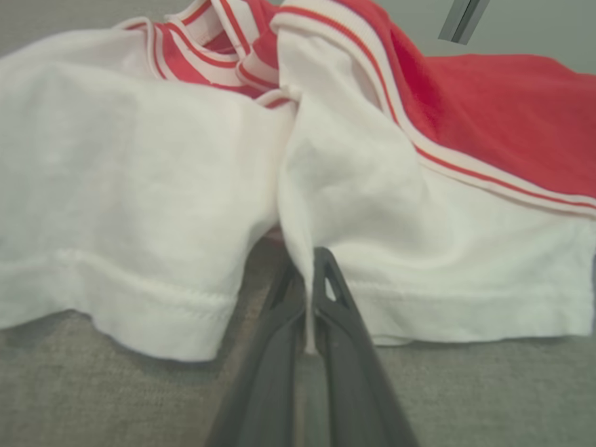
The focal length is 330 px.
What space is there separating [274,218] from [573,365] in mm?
128

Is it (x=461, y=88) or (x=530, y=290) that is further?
(x=461, y=88)

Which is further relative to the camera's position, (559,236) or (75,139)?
(559,236)

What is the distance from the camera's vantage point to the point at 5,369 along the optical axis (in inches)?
3.65

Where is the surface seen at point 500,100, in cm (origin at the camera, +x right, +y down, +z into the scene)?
(10.3, -6.3, 16.2)

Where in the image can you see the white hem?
(308, 292)

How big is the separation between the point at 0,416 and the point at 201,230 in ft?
0.240

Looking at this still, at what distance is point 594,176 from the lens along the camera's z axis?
6.01 inches

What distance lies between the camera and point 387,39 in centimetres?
12.9

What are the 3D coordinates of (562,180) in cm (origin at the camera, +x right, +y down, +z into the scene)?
(12.4, -2.0, 14.6)

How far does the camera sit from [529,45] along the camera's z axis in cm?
62.9

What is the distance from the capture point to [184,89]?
104 millimetres

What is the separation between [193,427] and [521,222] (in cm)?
14.2

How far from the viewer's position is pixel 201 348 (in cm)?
9.0

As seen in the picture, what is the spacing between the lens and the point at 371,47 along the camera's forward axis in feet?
0.402

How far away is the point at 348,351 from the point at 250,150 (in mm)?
65

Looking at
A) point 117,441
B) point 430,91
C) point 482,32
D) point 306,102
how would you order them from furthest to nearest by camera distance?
point 482,32 → point 430,91 → point 306,102 → point 117,441

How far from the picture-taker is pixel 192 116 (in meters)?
0.099
